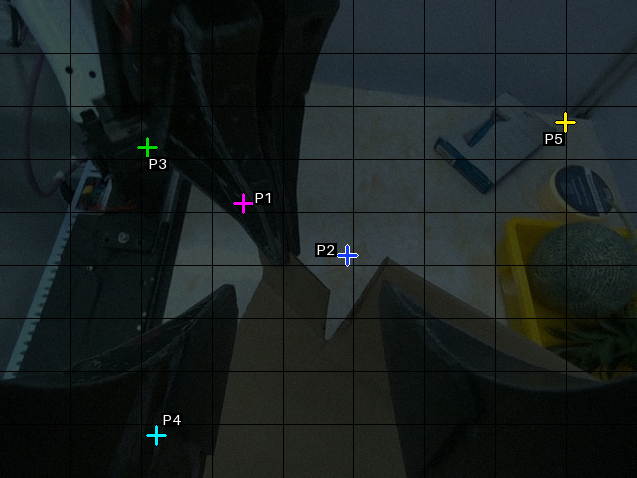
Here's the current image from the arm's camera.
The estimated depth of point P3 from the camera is 426 mm.
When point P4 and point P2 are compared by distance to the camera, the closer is point P4.
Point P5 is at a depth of 724 mm.
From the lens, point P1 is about 178 mm away.
